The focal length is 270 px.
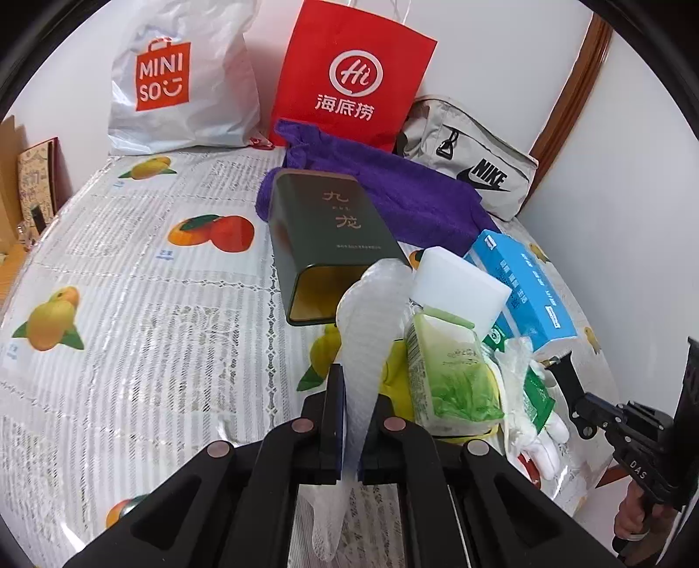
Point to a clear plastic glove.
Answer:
[520,384]

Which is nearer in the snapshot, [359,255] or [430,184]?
[359,255]

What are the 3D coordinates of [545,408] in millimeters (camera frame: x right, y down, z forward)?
(189, 99, 186)

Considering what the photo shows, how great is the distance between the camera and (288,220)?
0.171 meters

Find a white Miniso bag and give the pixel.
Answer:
[174, 87]

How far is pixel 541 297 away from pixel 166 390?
333 mm

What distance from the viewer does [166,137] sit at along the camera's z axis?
0.862ft

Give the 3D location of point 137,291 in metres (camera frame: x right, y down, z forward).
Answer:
(-0.158, -0.009, 0.161)

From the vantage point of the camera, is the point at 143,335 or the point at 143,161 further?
the point at 143,161

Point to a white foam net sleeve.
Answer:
(371, 315)

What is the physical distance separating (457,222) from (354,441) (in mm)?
400

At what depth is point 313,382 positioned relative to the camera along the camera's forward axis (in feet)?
0.549

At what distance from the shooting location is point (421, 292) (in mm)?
229

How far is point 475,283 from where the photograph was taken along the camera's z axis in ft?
0.671

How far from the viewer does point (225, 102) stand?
0.259 m

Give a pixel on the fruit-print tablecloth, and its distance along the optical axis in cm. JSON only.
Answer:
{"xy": [130, 306], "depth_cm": 15.2}

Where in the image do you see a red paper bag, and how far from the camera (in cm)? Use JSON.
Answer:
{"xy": [349, 74], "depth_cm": 30.6}

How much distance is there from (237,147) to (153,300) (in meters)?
0.302

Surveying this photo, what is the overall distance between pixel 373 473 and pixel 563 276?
79.6cm

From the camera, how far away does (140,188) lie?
23.0 cm

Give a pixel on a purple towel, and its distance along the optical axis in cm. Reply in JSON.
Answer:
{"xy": [406, 192], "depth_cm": 39.3}

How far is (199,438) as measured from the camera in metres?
0.122
